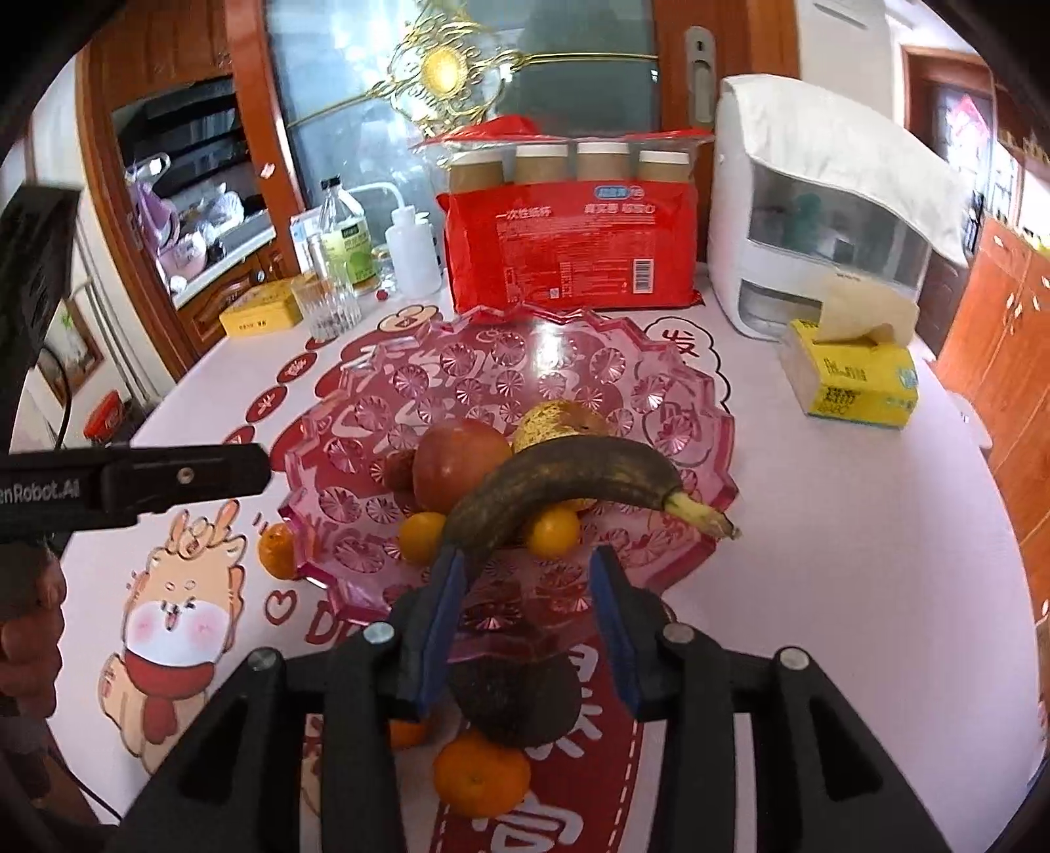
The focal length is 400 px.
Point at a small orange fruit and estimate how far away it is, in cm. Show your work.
Position in the image: (420, 531)
Opposite edges: (414, 563), (425, 511)
Size in pixels = √((425 − 414)² + (563 − 511)²) = 53 px
Real size ≈ 3.0 cm
Distance = focal length × real size ÷ size in pixels = 400 × 3.0 ÷ 53 = 22.6 cm
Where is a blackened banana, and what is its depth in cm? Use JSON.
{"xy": [548, 472], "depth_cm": 19.2}
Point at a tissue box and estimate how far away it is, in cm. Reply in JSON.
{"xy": [861, 380], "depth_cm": 25.7}
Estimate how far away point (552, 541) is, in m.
0.195
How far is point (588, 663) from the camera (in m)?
0.198
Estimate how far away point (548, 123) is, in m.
0.415
